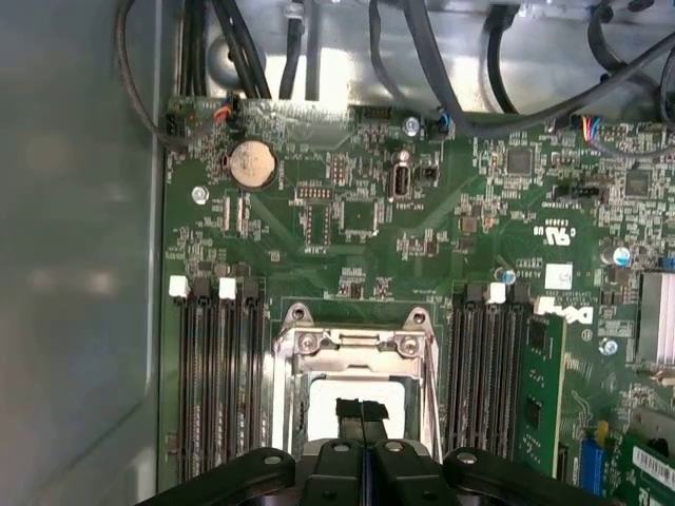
Is the point at column 468, row 472 further away from the camera than the point at column 647, row 35?

No

Which lies at the greater depth: the point at column 68, row 459 or the point at column 430, row 356? Answer in a sentence.

Seen from the camera, of the point at column 68, row 459 and the point at column 430, row 356 the further one is the point at column 430, row 356.

Estimate the camera's range to the socket at pixel column 352, row 342. [centimeters] Answer in a sentence.

In this image, the depth of the socket at pixel column 352, row 342 is roughly 19.1 cm.

Hey, which is nearer the camera, the point at column 445, row 401 or the point at column 97, row 115? Answer in a sentence.

The point at column 445, row 401 and the point at column 97, row 115 differ in depth, and the closer of them is the point at column 97, row 115.

Tell me how far it is between the socket at pixel column 352, row 342 and the point at column 430, row 356. [centimeters] Answer in a sentence.

From the socket at pixel column 352, row 342 to the point at column 430, row 356 it is 3.7 cm.

Given 30 cm, is the point at column 85, row 472 nearer the camera than that?

Yes

